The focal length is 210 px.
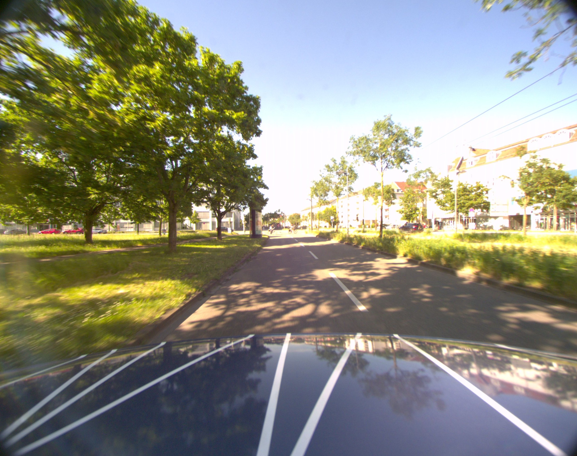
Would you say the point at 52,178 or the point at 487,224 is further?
the point at 487,224

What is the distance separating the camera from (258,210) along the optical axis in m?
21.3

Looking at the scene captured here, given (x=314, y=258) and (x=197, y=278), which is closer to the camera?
(x=197, y=278)

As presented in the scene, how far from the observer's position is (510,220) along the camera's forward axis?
40.1 meters

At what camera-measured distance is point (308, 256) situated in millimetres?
11414

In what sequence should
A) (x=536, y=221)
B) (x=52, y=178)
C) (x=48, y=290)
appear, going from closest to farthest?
1. (x=48, y=290)
2. (x=52, y=178)
3. (x=536, y=221)

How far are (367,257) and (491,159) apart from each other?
52202mm

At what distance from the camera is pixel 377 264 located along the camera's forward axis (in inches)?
334

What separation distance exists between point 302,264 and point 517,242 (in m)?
13.8

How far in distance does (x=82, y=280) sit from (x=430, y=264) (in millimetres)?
10345

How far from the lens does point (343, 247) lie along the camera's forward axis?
14774mm

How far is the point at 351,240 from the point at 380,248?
4760 millimetres

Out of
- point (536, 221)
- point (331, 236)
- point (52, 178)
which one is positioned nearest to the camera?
point (52, 178)

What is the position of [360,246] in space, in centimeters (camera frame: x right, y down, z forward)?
(466, 120, 1349)

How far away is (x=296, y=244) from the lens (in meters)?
18.2

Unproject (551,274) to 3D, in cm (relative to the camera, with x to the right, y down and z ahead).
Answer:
(490, 86, 387)

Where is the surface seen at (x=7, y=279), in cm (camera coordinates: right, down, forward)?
(-624, 114, 463)

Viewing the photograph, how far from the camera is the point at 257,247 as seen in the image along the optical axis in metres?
15.2

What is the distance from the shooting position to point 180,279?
6059 mm

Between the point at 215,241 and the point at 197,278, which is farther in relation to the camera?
the point at 215,241

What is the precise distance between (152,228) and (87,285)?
241 feet

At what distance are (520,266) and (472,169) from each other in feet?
184

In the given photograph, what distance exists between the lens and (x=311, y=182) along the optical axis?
23.6 meters
